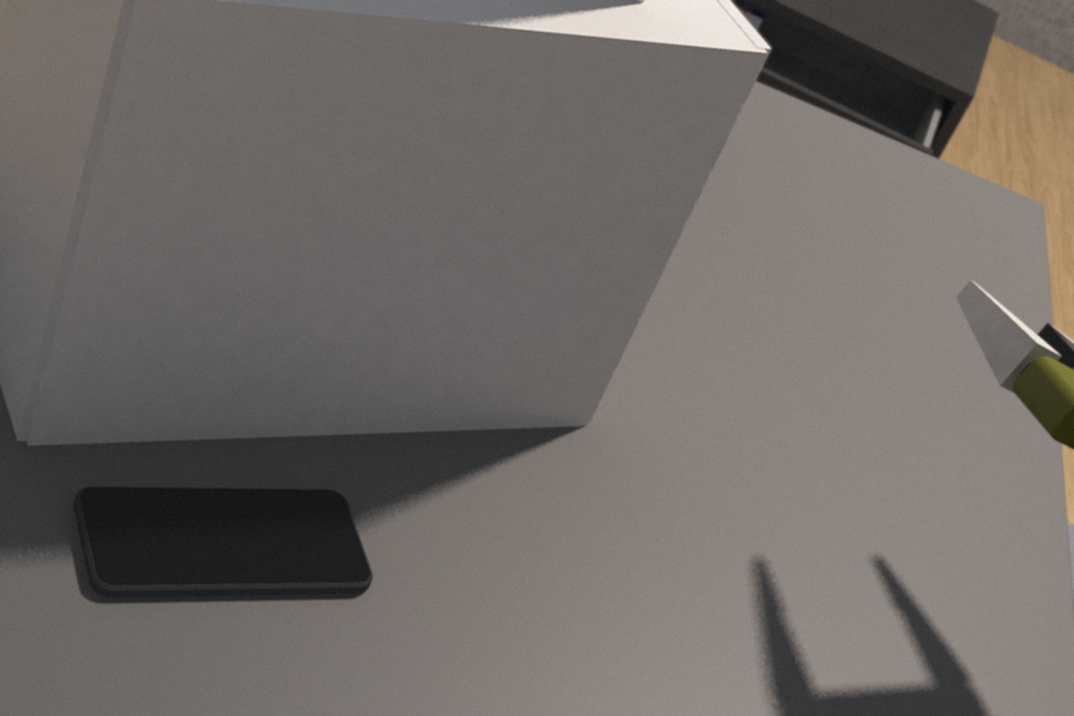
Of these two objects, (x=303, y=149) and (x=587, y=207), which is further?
(x=587, y=207)

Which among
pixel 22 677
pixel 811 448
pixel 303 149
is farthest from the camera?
pixel 811 448

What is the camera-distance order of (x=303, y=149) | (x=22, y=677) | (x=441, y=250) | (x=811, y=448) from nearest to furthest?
1. (x=22, y=677)
2. (x=303, y=149)
3. (x=441, y=250)
4. (x=811, y=448)

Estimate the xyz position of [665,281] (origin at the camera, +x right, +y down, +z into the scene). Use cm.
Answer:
(8.9, -5.3, 126.6)

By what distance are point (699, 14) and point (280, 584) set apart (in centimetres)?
36.7

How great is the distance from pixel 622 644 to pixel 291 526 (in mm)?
187

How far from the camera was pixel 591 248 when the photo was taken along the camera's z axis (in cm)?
100.3

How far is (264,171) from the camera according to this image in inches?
34.39

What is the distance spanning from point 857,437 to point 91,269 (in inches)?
21.39

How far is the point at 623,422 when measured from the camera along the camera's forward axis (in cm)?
112.4

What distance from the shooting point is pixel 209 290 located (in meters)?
0.911

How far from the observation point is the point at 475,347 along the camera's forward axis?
102.0 centimetres

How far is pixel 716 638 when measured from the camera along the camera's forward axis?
1002 millimetres

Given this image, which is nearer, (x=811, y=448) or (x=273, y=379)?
(x=273, y=379)

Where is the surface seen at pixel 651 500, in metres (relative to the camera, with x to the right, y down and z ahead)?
(0.067, 0.084, 1.074)

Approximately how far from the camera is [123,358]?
0.919 m

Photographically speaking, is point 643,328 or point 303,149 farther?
point 643,328

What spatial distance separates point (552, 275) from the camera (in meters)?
1.005

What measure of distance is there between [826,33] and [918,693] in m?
1.437

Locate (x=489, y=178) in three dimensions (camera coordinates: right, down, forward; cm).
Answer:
(-2.4, -9.2, 93.6)

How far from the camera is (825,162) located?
1.491 metres

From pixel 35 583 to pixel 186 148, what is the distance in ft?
0.716

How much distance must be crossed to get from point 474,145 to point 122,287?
0.614 feet
